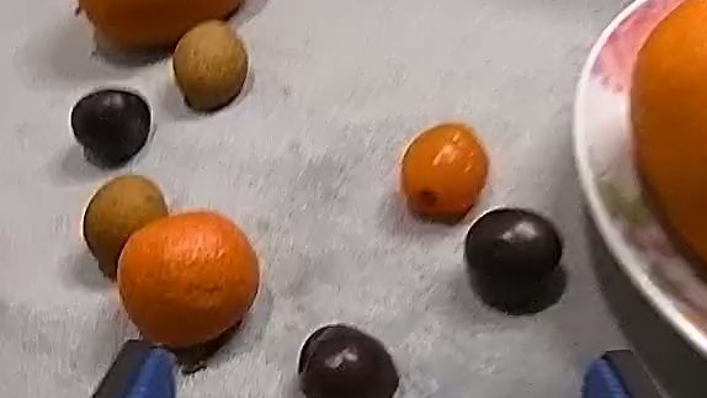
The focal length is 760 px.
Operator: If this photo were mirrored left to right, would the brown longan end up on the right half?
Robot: yes
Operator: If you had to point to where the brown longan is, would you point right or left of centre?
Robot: left
